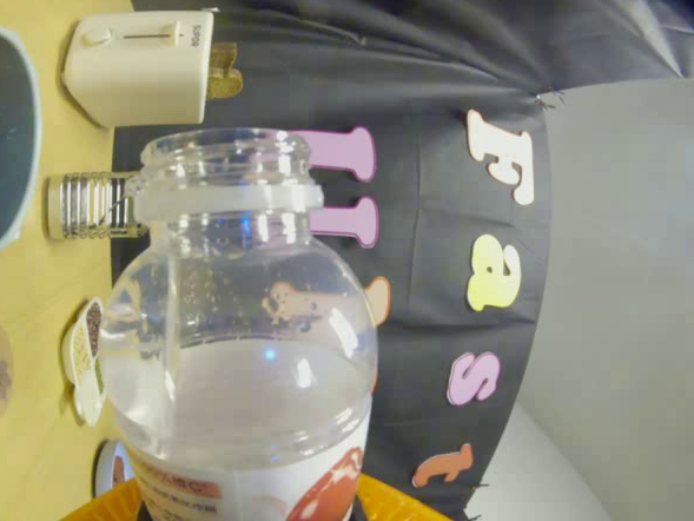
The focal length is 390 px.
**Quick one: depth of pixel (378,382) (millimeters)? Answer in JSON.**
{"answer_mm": 980}

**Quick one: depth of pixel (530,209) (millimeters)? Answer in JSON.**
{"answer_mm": 1274}

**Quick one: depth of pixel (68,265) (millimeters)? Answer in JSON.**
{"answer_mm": 337}

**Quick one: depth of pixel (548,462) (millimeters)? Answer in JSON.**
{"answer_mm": 1495}

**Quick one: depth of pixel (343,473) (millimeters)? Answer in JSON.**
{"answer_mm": 77}

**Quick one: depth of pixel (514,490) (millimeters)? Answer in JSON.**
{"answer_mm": 1342}

